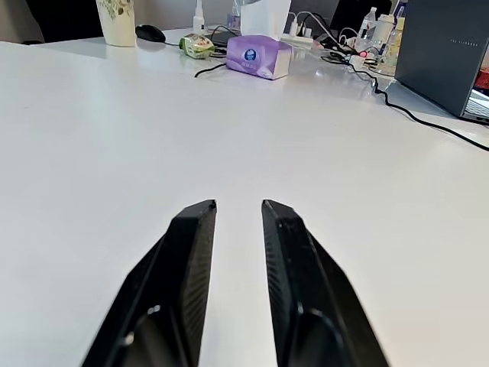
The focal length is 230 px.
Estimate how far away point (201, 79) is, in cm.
42.5
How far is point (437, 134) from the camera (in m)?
0.34
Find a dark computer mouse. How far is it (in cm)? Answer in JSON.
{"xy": [150, 32], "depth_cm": 64.3}
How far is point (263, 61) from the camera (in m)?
0.47
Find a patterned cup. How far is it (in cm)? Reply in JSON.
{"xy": [117, 11], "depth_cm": 49.9}
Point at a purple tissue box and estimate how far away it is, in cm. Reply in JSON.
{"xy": [259, 57], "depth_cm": 46.6}
